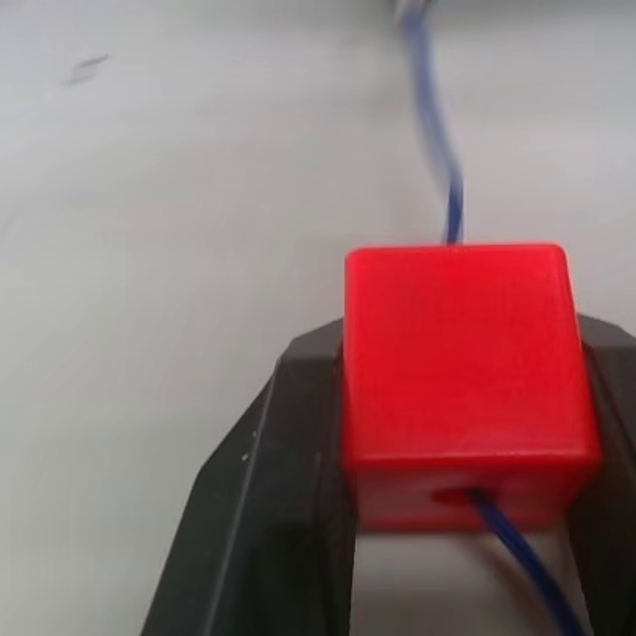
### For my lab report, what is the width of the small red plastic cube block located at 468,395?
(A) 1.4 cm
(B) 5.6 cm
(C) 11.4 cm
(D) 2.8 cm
(D)

